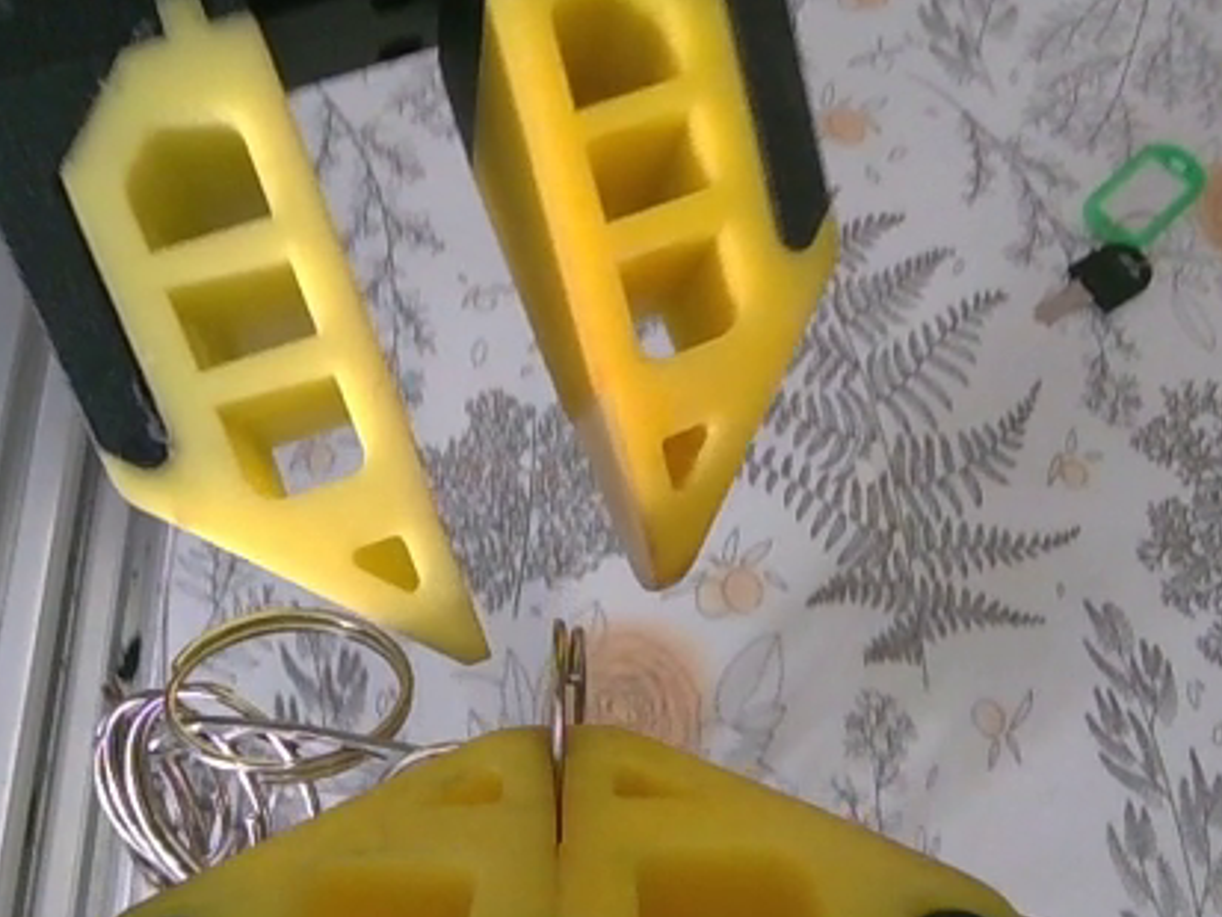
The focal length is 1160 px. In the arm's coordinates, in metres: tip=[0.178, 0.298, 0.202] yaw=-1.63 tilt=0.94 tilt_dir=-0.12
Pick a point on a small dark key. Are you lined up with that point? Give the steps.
Small dark key: at (1114, 270)
Where the gripper would land if it went straight down: (487, 911)
Offset right in the picture ≈ 0.183 m
Offset up in the picture ≈ 0.166 m
Picture right, in the arm's axes = (cos(yaw), sin(yaw)) = (cos(-1.63), sin(-1.63)) = (-0.059, -0.998)
Picture up, in the arm's axes = (-sin(yaw), cos(yaw)) = (0.998, -0.059)
Move = offset right · picture right + offset up · picture up = 0.183 · (-0.059, -0.998) + 0.166 · (0.998, -0.059) = (0.155, -0.192) m
Target = tip + move = (0.178, 0.298) + (0.155, -0.192) = (0.333, 0.106) m
Length of the move = √(0.155² + (-0.192)²) = 0.247 m
Lined up (within 0.02 m)? 0.247 ≥ 0.02, so no
